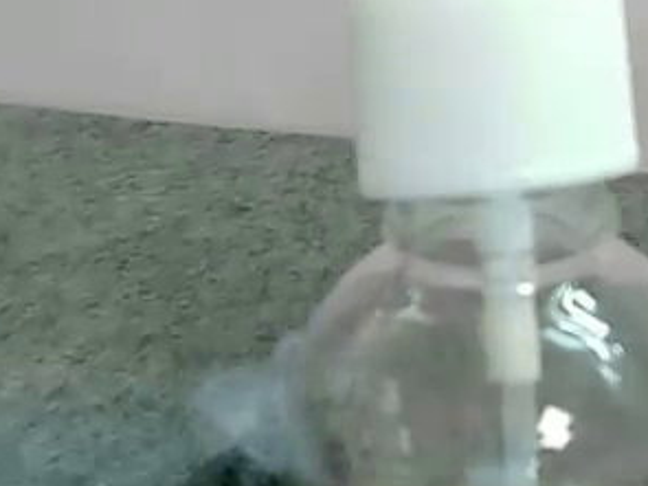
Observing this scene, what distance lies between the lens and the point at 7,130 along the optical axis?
1.100 feet

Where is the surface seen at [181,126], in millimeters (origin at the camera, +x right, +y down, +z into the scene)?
(-45, -37, 322)

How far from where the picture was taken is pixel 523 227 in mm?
87

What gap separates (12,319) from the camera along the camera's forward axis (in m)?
0.254

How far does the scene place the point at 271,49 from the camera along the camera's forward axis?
30.6 cm

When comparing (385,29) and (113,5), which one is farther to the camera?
(113,5)

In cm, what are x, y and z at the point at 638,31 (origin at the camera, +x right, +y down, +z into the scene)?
(8.1, -5.5, 25.3)

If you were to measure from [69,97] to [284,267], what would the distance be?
5.33 inches

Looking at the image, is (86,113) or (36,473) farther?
(86,113)

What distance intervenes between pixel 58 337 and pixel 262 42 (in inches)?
4.43

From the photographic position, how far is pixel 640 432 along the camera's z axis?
9.3 centimetres

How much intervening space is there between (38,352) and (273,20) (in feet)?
0.396

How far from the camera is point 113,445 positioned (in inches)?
8.44

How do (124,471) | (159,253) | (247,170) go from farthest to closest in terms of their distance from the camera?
(247,170) → (159,253) → (124,471)

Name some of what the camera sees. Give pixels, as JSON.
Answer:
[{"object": "clear bottle", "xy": [508, 374]}]

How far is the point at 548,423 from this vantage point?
89 millimetres

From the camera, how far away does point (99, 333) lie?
0.245 m

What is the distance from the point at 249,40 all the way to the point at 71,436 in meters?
0.140
